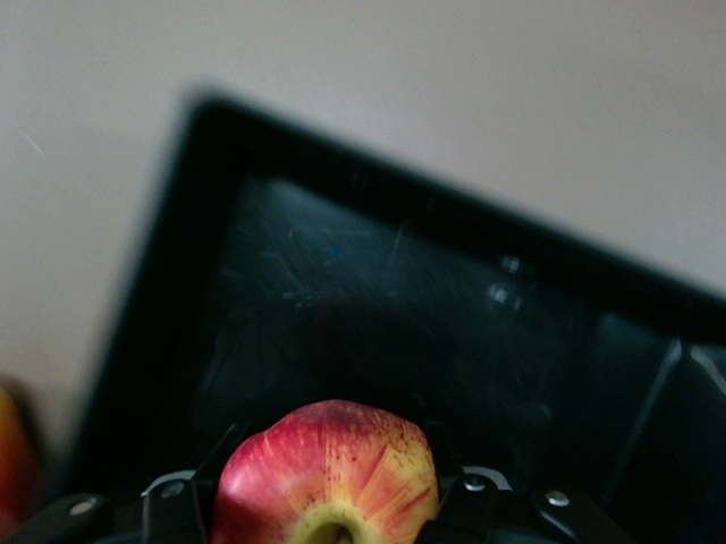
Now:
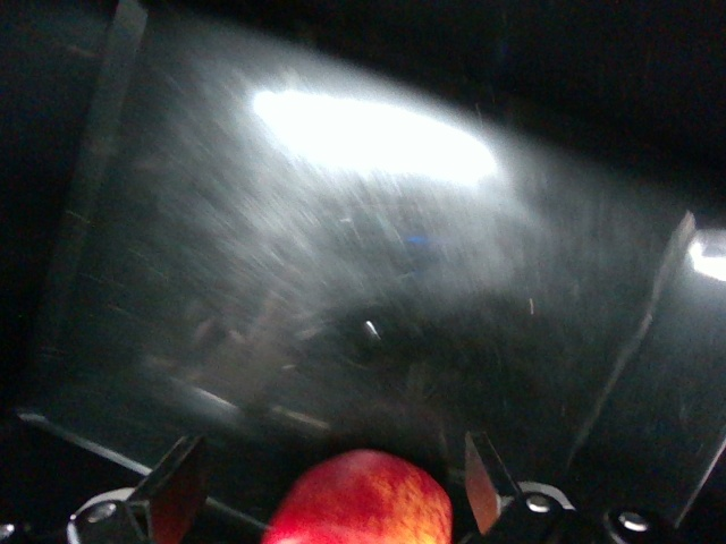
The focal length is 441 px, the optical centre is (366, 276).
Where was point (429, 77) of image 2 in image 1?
[454, 237]
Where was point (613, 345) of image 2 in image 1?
[562, 398]
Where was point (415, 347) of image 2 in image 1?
[444, 406]
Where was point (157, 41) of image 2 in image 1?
[267, 204]
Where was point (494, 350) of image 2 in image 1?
[493, 405]
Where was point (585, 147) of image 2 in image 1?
[546, 281]
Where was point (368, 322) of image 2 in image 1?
[413, 391]
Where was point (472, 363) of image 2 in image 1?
[480, 414]
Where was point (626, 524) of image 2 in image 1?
on the gripper
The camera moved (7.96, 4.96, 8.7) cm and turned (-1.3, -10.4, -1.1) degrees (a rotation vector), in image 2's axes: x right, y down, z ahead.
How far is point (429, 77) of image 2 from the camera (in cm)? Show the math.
Match in image 1: (454, 237)
Lens distortion: small
Corrected for the turn = (454, 237) rotated by (1.3, 10.4, 1.1) degrees = (543, 227)
Parallax in y = 227 - 77 = 150 px
Pixels from centre = 227 - 276 = -49 px
Depth = (focal length · move down - pixels from centre · move ahead) / parallax = (441 · 4.96 - (-49) · 8.7) / 150 = (2187.36 - (-426.3)) / 150 = 2613.66 / 150 = 17.4 cm
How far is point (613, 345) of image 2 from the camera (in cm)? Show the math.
Match in image 1: (562, 398)
Lens distortion: small
Corrected for the turn = (562, 398) rotated by (1.3, 10.4, 1.1) degrees = (663, 404)
Parallax in y = 404 - 345 = 59 px
Pixels from centre = 404 - 276 = 128 px
Depth = (focal length · move down - pixels from centre · move ahead) / parallax = (441 · 4.96 - 128 · 8.7) / 59 = (2187.36 - 1113.6) / 59 = 1073.76 / 59 = 18.2 cm
